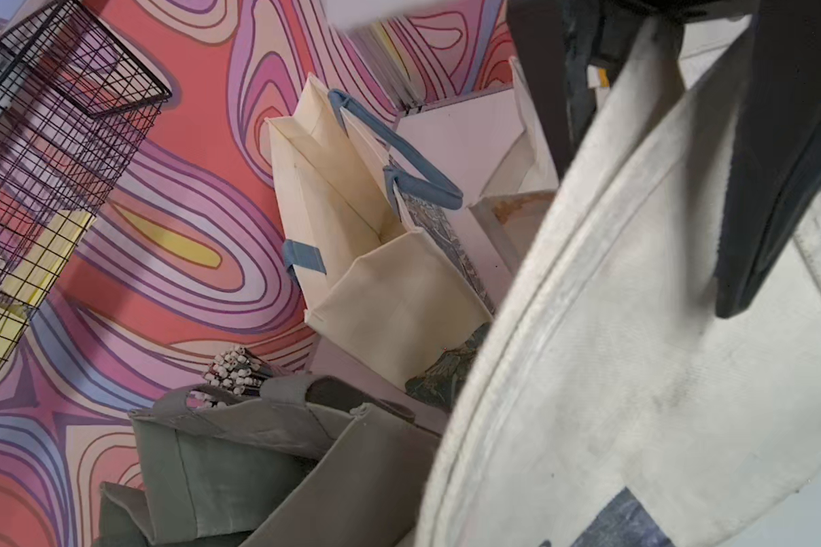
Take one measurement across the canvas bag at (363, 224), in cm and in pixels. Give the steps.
True size: about 35.0 cm
Edges: (309, 76), (418, 373)
Size in pixels = sqrt((418 - 309)^2 + (373 - 76)^2) = 316 px
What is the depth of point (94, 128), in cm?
48.9
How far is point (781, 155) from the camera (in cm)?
9.6
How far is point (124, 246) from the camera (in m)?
0.538
